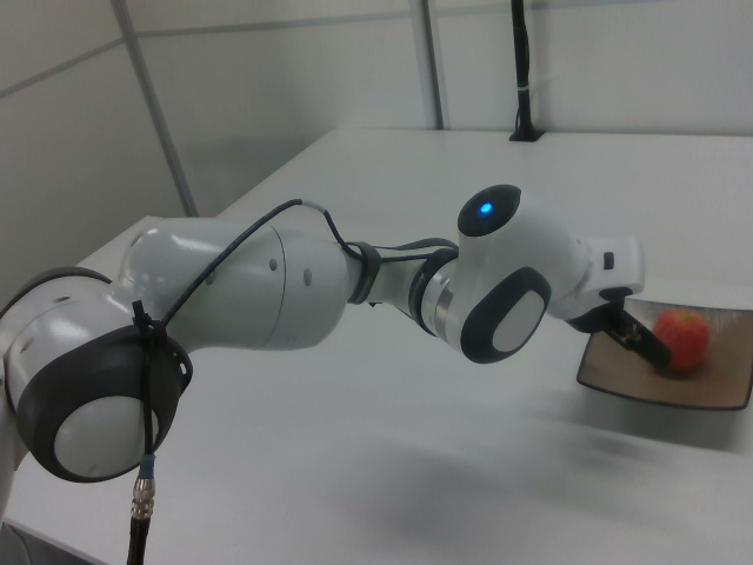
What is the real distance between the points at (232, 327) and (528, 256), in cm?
30.8
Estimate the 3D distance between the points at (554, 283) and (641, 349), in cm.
15.4
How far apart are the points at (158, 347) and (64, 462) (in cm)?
9.7
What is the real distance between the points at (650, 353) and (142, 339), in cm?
57.5
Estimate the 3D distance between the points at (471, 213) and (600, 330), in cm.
23.4
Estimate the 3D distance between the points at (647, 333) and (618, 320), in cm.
3.5
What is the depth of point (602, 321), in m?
0.816
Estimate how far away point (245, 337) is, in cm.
57.7
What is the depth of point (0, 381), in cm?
52.6
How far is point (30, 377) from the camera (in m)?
0.495
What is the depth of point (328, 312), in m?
0.600
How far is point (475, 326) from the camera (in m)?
0.707
